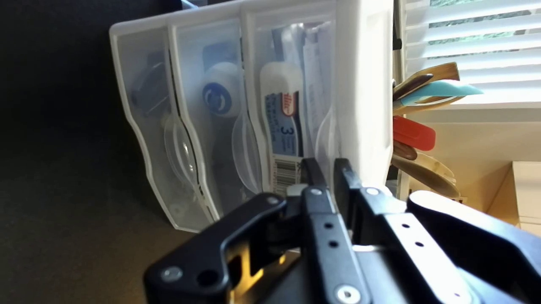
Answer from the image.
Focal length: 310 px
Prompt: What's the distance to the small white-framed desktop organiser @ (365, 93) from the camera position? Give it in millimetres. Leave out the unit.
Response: 171

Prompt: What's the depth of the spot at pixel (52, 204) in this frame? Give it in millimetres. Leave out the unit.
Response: 190

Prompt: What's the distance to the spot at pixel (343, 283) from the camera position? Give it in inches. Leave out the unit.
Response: 2.8

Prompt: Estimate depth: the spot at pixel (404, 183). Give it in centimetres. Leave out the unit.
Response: 142.0

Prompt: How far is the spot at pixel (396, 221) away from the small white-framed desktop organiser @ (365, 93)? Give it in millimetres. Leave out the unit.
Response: 90

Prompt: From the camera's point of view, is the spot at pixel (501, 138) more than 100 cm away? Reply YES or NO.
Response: YES

